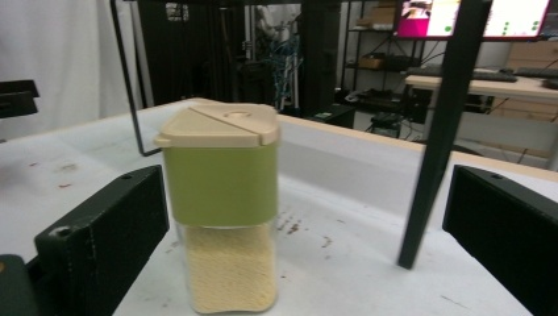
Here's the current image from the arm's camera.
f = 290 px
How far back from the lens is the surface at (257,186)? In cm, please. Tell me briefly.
14.6 cm.
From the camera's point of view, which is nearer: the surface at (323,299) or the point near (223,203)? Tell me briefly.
The nearer one is the point near (223,203).
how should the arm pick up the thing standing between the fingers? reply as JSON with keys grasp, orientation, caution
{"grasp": "close the fingers on opposite sides of the body, not on the lid", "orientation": "keep upright", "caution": "lift slowly with moderate force, since the lid may not be secure and the contents could spill"}
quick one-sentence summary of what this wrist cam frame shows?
A clear container with a beige lid and a green band, holding pale grainy contents, stands on a marked white table between two black gripper fingers, with a cluttered workspace behind.
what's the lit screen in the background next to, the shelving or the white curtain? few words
the shelving
